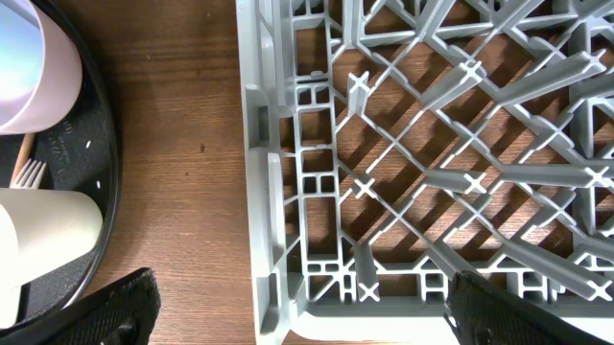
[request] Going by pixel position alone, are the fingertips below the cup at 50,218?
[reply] yes
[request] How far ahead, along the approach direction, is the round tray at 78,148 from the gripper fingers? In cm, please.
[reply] about 19.1 cm
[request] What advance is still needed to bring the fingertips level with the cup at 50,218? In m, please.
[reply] about 0.116 m
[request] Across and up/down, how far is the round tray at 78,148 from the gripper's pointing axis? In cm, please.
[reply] left by 20.7 cm / down by 2.6 cm
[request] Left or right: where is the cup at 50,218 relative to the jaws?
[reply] left
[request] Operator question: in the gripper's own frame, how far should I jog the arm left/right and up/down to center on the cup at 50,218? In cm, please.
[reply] left by 18.5 cm / down by 5.3 cm
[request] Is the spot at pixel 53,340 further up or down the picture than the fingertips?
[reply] down
